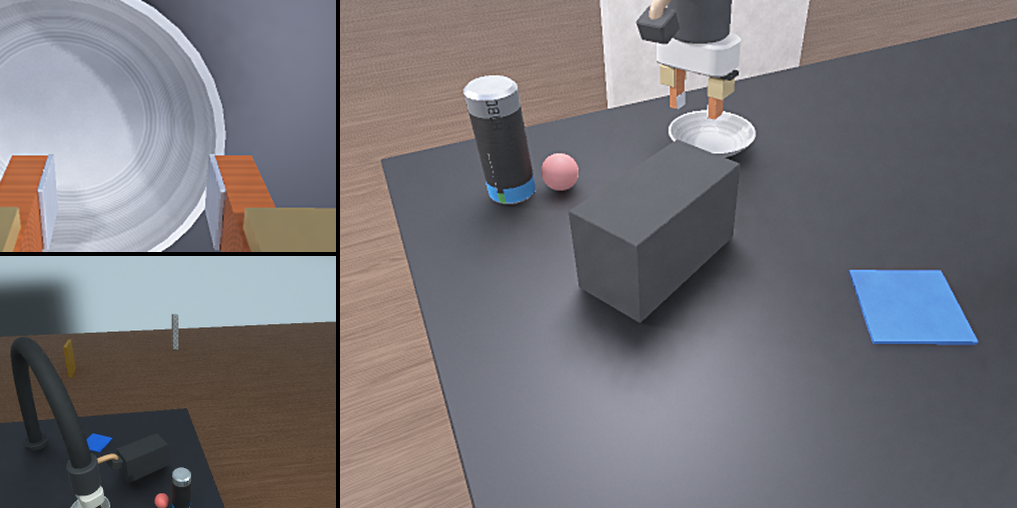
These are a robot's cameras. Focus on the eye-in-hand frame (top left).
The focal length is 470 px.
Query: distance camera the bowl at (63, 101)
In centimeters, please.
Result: It's roughly 16.9 centimeters from the lens.
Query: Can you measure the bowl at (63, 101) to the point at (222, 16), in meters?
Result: Roughly 0.065 meters.
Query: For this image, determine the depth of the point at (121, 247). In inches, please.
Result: I'd estimate 7.1 inches.
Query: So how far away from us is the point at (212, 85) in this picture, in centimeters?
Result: Maybe 14.8 centimeters.
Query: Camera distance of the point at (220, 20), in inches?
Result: About 6.4 inches.
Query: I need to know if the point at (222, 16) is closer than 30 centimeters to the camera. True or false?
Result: true
